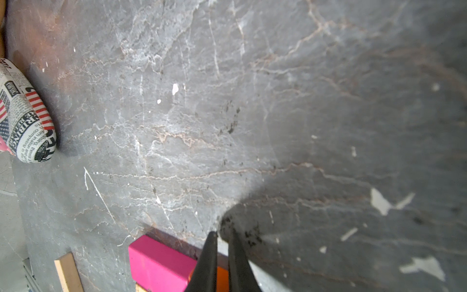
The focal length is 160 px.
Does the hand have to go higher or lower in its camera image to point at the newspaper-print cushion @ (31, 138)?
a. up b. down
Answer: a
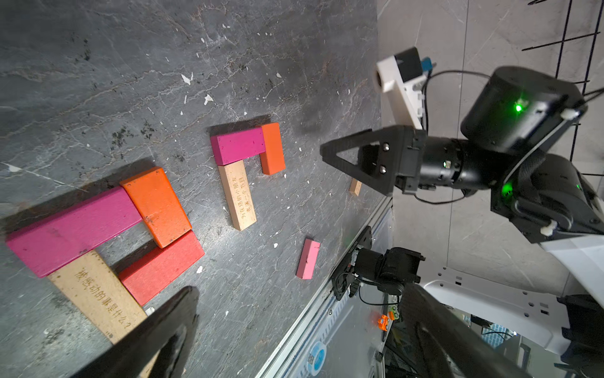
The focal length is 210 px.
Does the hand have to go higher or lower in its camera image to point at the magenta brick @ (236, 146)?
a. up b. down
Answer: a
